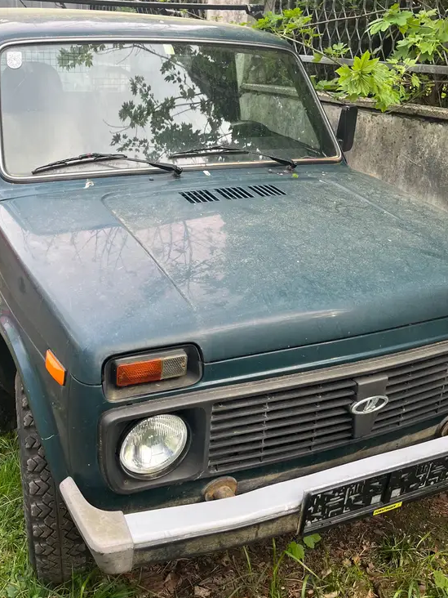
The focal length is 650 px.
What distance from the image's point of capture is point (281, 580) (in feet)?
8.60

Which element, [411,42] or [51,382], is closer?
[51,382]

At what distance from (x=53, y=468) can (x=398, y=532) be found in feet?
5.26

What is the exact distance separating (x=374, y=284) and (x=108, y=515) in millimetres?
1119

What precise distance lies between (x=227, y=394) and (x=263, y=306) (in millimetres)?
292

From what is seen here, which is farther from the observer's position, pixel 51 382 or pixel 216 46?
pixel 216 46

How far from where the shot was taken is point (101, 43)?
3012 mm

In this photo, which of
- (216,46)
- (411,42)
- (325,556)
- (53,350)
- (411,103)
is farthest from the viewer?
(411,103)

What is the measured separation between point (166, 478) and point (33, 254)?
2.87 feet

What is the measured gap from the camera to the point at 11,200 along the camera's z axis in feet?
8.55

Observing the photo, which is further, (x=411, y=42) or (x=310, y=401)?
(x=411, y=42)

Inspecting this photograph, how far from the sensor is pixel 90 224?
2.39m

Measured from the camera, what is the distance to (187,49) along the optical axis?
3219 mm

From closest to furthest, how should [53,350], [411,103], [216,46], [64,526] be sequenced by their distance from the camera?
[53,350] < [64,526] < [216,46] < [411,103]

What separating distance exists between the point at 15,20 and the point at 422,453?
103 inches

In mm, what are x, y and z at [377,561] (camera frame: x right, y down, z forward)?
(638, 1091, 2736)

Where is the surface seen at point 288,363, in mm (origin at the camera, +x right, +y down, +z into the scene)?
(198, 197, 2011)

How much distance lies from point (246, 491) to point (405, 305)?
0.81 m

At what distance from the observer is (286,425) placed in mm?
2085

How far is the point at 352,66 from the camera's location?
3509 millimetres

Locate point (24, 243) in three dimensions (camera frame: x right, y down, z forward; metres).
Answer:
(-0.71, -0.20, 2.29)

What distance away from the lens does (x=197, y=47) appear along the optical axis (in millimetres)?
3251

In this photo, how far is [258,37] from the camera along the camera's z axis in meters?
3.52
